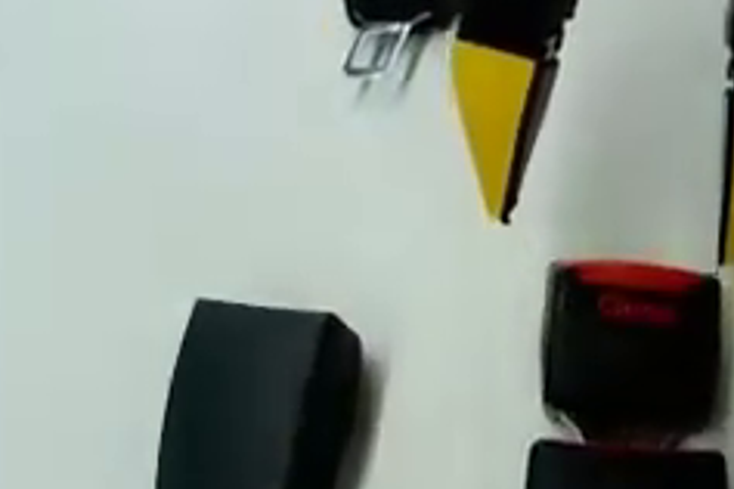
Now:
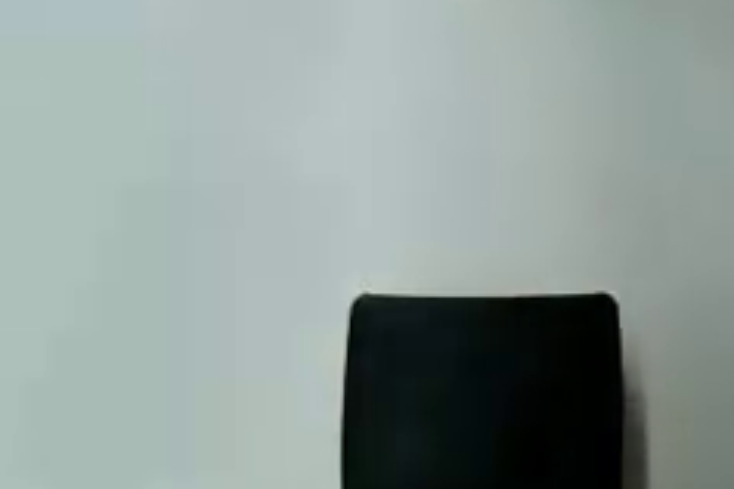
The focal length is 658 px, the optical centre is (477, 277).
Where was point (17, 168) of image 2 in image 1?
[50, 191]
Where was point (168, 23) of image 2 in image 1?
[168, 103]
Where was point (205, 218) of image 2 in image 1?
[160, 243]
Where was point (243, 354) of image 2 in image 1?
[162, 332]
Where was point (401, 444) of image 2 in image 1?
[205, 378]
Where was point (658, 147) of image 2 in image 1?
[459, 225]
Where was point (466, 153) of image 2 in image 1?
[327, 219]
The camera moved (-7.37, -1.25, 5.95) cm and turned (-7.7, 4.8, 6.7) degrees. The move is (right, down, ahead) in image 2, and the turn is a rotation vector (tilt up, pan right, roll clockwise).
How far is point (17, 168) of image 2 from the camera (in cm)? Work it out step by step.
Match in image 1: (50, 191)
Lens distortion: too large to triangulate
Depth: about 17.7 cm
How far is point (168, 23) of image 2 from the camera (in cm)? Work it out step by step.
Match in image 1: (168, 103)
Lens distortion: too large to triangulate
Depth: about 19.1 cm
